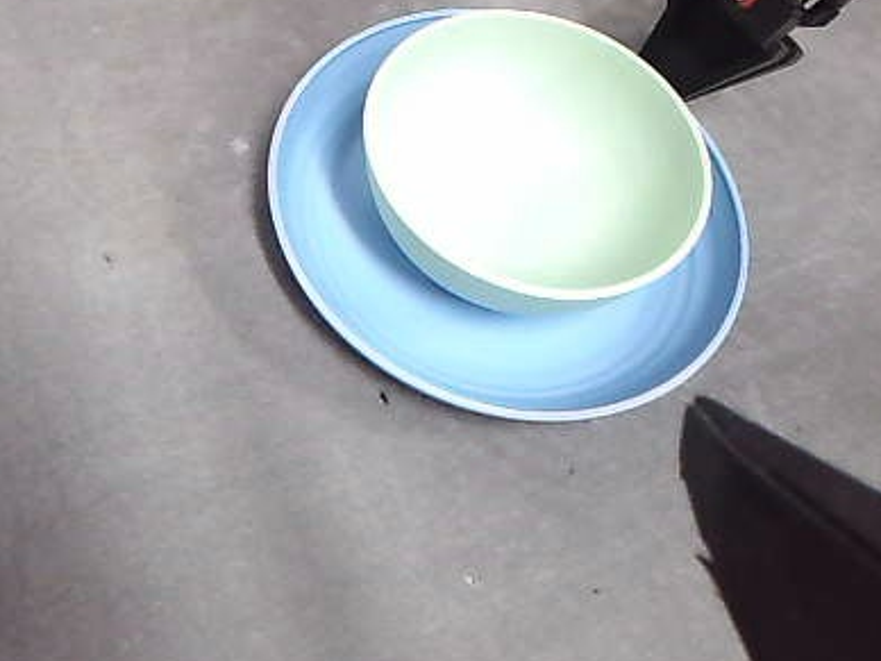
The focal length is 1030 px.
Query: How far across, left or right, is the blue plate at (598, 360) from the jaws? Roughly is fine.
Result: Approximately 11 cm right.
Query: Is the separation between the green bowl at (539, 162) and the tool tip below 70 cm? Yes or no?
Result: Yes.
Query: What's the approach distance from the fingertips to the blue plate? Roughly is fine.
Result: The blue plate is 25 cm ahead.
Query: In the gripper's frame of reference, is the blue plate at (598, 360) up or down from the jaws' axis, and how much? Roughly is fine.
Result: You'd move 14 cm down.
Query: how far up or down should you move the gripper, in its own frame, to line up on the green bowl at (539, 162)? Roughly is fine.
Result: Move 8 cm down.
